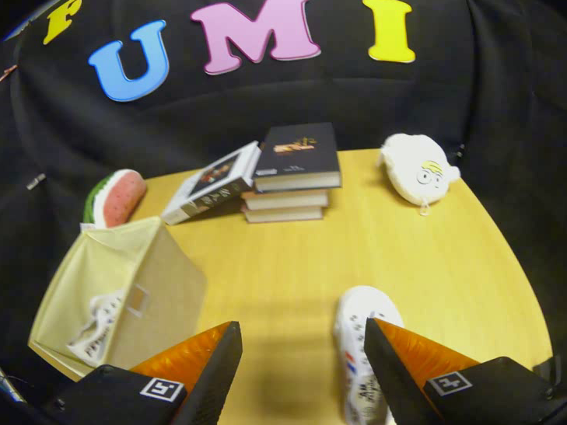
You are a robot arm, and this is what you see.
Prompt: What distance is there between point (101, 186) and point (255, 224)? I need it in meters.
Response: 0.485 m

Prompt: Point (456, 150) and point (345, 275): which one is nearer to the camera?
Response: Point (345, 275)

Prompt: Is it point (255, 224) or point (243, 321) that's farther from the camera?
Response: Point (255, 224)

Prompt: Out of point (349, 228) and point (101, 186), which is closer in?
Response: Point (349, 228)

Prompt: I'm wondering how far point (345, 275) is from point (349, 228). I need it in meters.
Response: 0.121 m

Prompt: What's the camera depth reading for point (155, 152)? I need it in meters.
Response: 0.824 m

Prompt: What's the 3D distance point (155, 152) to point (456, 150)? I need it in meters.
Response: 1.184 m

